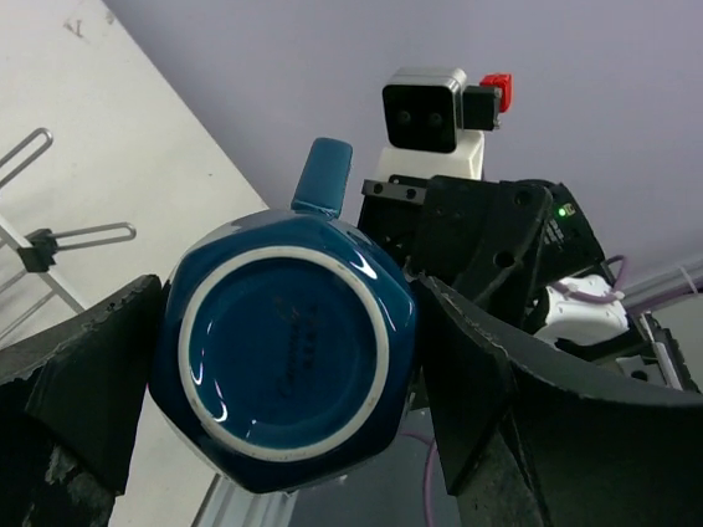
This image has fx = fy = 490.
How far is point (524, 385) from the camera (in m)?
0.077
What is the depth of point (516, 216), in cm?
21.8
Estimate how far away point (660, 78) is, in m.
0.591
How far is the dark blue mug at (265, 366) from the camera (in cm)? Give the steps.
Actual size ~ 6.6 cm
Edge pixels: (184, 436), (390, 260)
Size in pixels = sqrt((390 - 184)**2 + (436 - 260)**2) = 271 px
Depth = focal length * actual size / size in pixels = 490 * 6.6 / 271 = 11.9 cm
